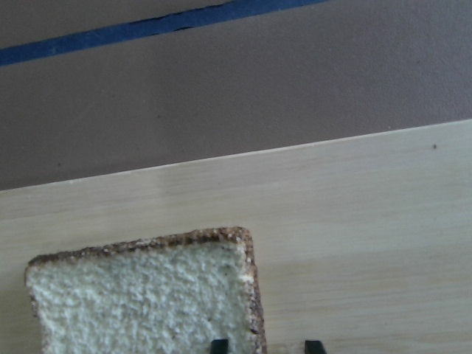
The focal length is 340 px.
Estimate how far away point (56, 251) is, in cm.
17.8
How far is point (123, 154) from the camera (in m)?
0.19
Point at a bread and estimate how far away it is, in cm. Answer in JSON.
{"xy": [171, 294], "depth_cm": 15.7}
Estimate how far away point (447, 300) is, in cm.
15.4
